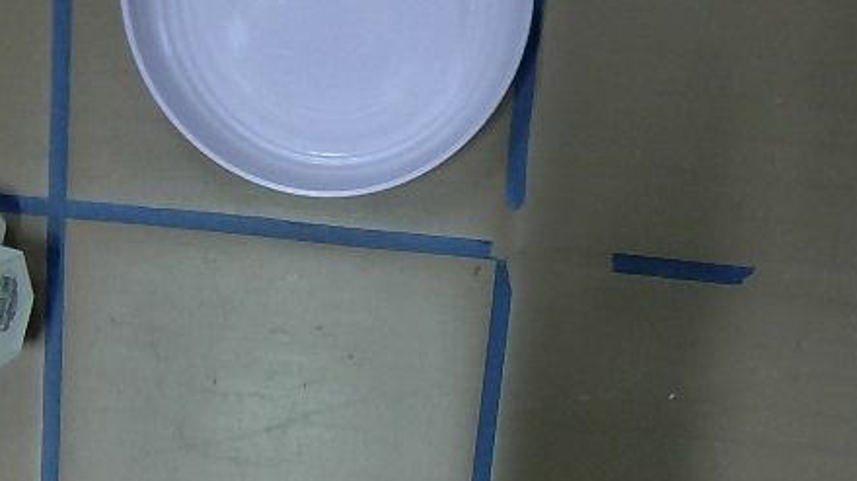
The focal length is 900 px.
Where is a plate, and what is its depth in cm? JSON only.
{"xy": [330, 20], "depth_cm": 45.3}
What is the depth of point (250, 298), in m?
0.484
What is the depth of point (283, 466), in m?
0.500
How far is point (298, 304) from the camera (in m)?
0.484
